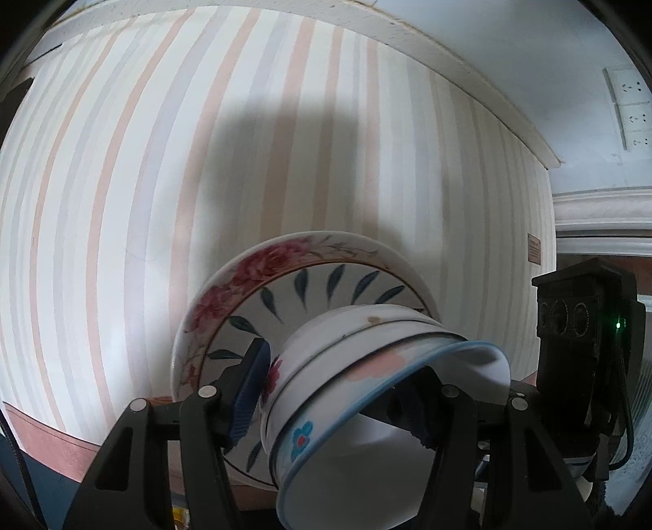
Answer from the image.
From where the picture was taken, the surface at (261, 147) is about 0.166 meters away.
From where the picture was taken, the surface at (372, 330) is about 0.085 meters away.
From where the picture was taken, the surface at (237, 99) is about 0.155 meters away.
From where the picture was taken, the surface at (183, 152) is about 0.147 meters away.
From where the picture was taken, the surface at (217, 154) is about 0.156 meters away.
